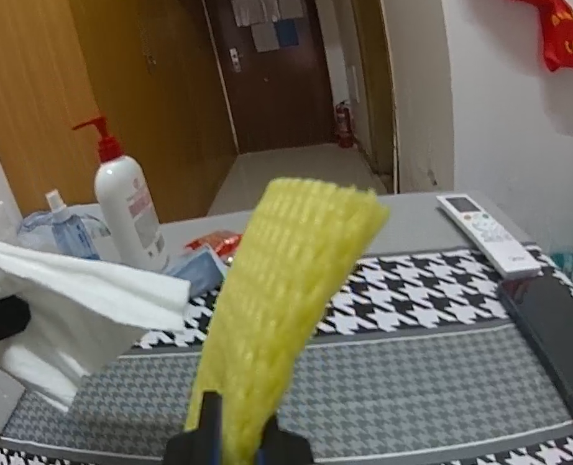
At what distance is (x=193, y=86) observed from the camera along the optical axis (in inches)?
104.44

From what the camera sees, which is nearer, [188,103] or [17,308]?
[17,308]

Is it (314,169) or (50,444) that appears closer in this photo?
(50,444)

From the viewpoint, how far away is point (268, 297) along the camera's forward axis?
0.296ft

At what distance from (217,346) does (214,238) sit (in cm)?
31.7

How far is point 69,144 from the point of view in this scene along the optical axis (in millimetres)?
1363

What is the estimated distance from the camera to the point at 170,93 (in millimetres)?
2150

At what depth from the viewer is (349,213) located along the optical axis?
0.268 feet

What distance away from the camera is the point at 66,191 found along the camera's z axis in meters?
1.463

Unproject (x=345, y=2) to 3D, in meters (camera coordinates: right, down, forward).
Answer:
(0.519, -1.845, 2.607)

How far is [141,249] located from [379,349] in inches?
10.84

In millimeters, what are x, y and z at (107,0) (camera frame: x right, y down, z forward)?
(-765, -1145, 1406)

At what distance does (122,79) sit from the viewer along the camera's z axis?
5.036ft

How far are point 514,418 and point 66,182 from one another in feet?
5.550

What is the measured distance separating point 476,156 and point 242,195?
6.252 ft

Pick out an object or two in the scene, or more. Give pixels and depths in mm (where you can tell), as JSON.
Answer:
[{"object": "yellow foam net sleeve", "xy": [286, 305]}, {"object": "dark phone", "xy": [565, 349]}, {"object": "tissue", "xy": [87, 305], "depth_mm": 144}, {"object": "remote", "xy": [488, 233], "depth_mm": 384}]

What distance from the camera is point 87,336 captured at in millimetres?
155
